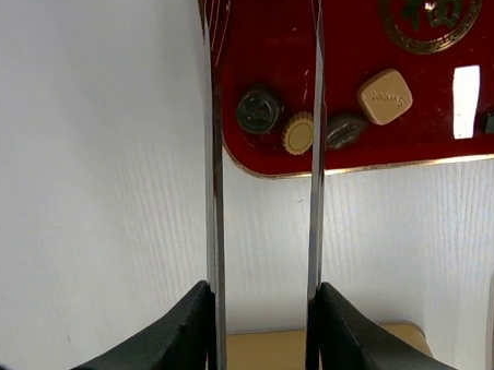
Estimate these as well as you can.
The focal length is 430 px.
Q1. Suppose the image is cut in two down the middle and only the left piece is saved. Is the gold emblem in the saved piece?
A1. No.

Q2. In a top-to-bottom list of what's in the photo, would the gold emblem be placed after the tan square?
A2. No.

